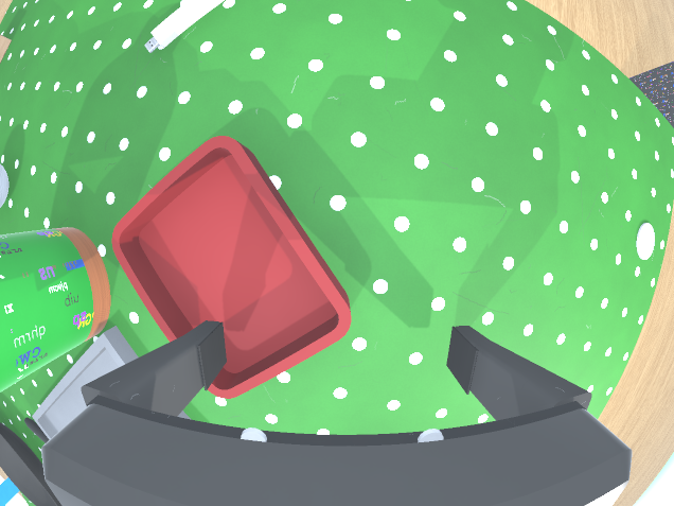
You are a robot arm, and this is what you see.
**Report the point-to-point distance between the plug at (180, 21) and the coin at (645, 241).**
That's roughly 30.8 cm.

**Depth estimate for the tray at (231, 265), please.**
Maybe 12.7 cm.

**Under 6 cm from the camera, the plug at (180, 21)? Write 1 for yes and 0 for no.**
0

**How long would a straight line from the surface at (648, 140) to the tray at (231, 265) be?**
About 27.6 cm apart.

